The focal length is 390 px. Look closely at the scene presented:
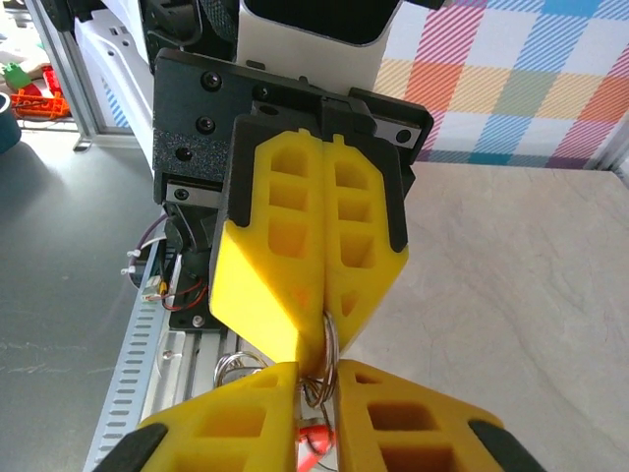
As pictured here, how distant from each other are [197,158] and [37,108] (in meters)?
0.79

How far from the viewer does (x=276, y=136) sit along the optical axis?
108mm

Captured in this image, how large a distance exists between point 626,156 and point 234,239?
3.161ft

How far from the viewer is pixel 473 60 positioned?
64.5 centimetres

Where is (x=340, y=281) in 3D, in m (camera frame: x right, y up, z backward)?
(0.007, -0.011, -0.094)

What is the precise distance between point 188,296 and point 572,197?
0.69 meters

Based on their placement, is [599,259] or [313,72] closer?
[313,72]

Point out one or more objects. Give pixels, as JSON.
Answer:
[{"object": "key", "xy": [313, 438]}]

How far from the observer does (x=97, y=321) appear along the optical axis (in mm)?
458

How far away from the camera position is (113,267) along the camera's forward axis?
0.51 meters

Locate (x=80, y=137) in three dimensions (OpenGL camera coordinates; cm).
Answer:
(-41.1, 17.9, -68.5)

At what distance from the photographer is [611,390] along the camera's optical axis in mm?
457

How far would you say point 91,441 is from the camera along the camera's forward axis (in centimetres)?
37.6

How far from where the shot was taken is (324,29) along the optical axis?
114 millimetres

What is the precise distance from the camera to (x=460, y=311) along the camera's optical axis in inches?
20.20

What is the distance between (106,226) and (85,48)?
0.844ft

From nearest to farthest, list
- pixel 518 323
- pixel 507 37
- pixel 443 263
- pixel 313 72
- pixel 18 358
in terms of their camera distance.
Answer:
1. pixel 313 72
2. pixel 18 358
3. pixel 518 323
4. pixel 443 263
5. pixel 507 37

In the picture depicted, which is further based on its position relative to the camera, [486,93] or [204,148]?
[486,93]
